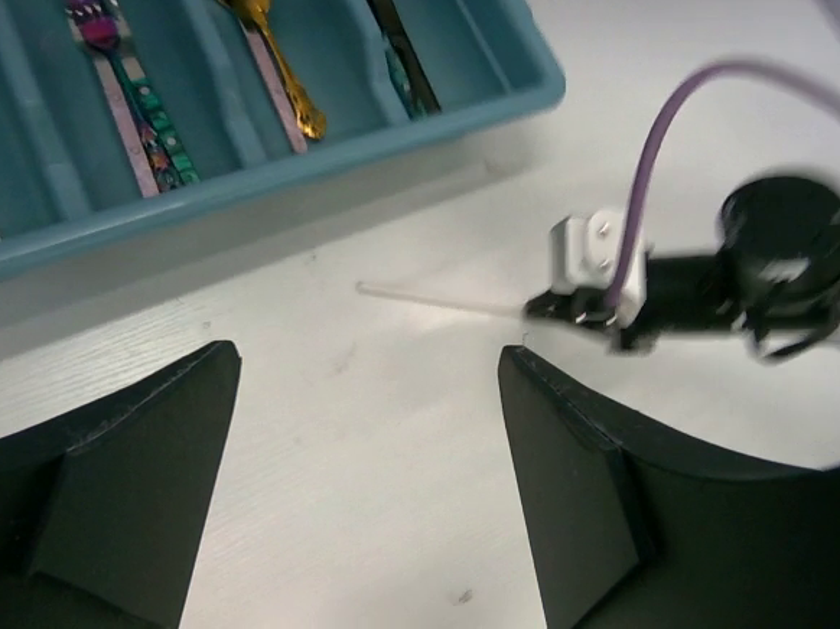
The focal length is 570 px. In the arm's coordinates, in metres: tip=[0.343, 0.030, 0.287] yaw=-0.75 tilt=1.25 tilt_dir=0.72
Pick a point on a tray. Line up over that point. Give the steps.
Tray: at (22, 88)
Spot straight below the gripper: (272, 445)
Gap right in the image ≈ -0.175 m
Gap up in the image ≈ 0.199 m
Image right, in the arm's axes = (cos(yaw), sin(yaw)) = (cos(-0.75), sin(-0.75)) = (0.732, -0.682)
Image up, in the arm's axes = (-sin(yaw), cos(yaw)) = (0.682, 0.732)
Move = gap right × image right + gap up × image up = -0.175 × (0.732, -0.682) + 0.199 × (0.682, 0.732) = (0.008, 0.265) m
New position = tip + move = (0.343, 0.030) + (0.008, 0.265) = (0.351, 0.295) m
Length of the move = √(0.008² + 0.265²) = 0.265 m
Lined up to begin with (within 0.02 m)? 0.265 ≥ 0.02, so no
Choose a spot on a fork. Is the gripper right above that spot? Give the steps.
Fork: at (88, 7)
Spot straight below the gripper: (272, 445)
Gap right in the image ≈ -0.167 m
Gap up in the image ≈ 0.319 m
Image right, in the arm's axes = (cos(yaw), sin(yaw)) = (cos(-0.75), sin(-0.75)) = (0.732, -0.682)
Image up, in the arm's axes = (-sin(yaw), cos(yaw)) = (0.682, 0.732)
Move = gap right × image right + gap up × image up = -0.167 × (0.732, -0.682) + 0.319 × (0.682, 0.732) = (0.095, 0.347) m
New position = tip + move = (0.343, 0.030) + (0.095, 0.347) = (0.438, 0.377) m
Length of the move = √(0.095² + 0.347²) = 0.360 m
Lined up (within 0.02 m)? 0.360 ≥ 0.02, so no
